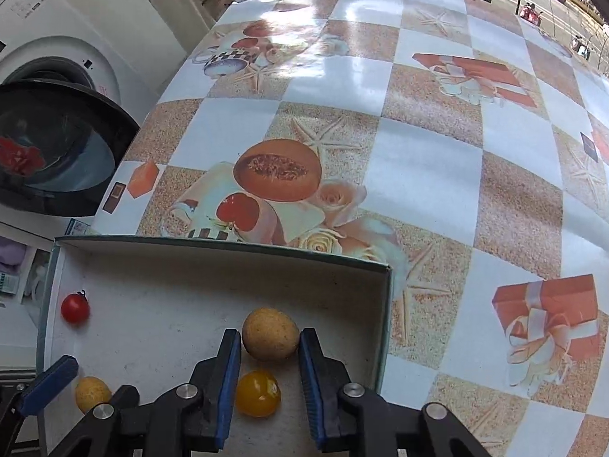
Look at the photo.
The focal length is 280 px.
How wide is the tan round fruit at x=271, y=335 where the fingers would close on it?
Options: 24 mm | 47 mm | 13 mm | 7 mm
24 mm
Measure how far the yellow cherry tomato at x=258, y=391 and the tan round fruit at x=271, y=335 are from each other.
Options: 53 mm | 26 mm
26 mm
